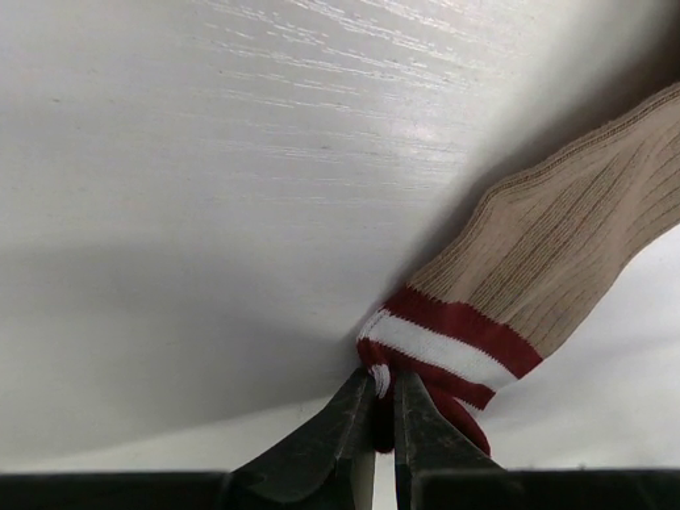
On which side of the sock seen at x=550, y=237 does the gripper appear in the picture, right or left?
left
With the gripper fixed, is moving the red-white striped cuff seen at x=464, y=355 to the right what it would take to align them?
no
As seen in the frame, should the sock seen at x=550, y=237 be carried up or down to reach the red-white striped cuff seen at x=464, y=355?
down
